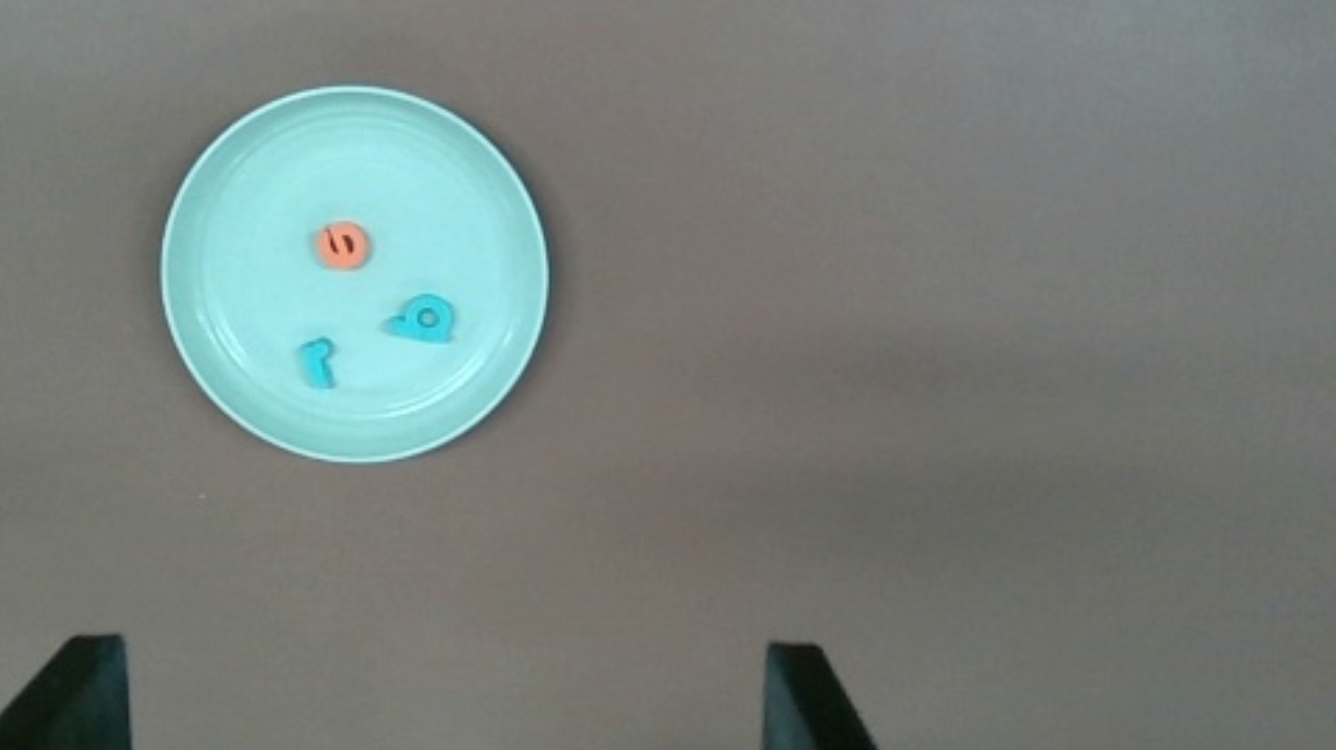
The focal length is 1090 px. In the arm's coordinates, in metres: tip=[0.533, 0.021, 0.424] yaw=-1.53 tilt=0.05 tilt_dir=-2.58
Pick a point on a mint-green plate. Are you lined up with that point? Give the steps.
Mint-green plate: at (382, 158)
Where the gripper would land: (481, 263)
Error right in the image ≈ -0.051 m
Error up in the image ≈ 0.057 m
Image right, in the arm's axes = (cos(yaw), sin(yaw)) = (cos(-1.53), sin(-1.53)) = (0.041, -0.999)
Image up, in the arm's axes = (-sin(yaw), cos(yaw)) = (0.999, 0.041)
Move = error right × image right + error up × image up = -0.051 × (0.041, -0.999) + 0.057 × (0.999, 0.041) = (0.055, 0.053) m
Target = tip + move = (0.533, 0.021) + (0.055, 0.053) = (0.588, 0.074) m
Distance to move = √(0.055² + 0.053²) = 0.076 m
Lined up (within 0.02 m)? 0.076 ≥ 0.02, so no
